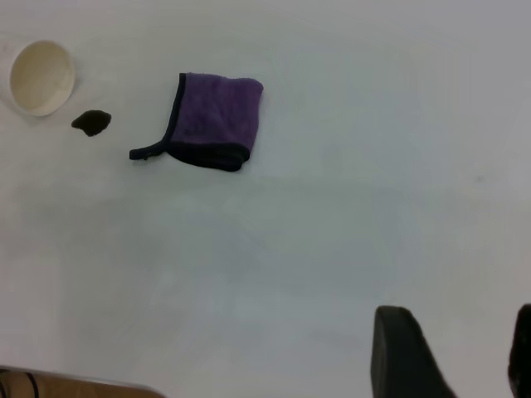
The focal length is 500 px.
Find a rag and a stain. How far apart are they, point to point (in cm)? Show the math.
Rag: at (214, 121), depth: about 58.2 cm
Stain: at (91, 123), depth: about 59.8 cm
Offset in the image plane: about 14.6 cm
Depth offset = 59.8 - 58.2 = 1.6 cm
Distance = sqrt(offset in the image plane^2 + depth offset^2) = sqrt(14.6^2 + 1.6^2) = 14.7 cm
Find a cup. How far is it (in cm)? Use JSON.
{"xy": [41, 77], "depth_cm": 61.7}
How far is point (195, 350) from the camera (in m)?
0.462
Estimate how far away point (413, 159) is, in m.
0.566
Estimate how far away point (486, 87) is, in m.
0.619
